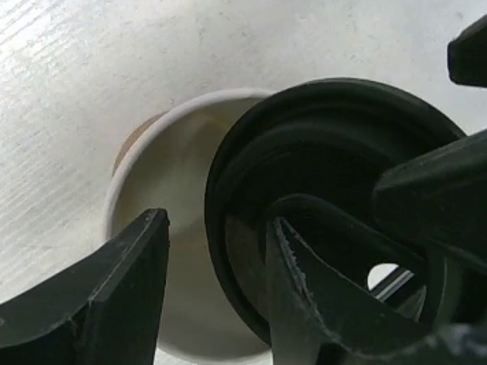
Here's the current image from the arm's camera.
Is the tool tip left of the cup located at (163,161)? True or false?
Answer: False.
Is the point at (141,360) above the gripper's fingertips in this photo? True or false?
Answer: False.
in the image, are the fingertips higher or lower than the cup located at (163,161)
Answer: Lower.
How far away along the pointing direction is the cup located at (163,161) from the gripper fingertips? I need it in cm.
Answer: 2.6 centimeters.
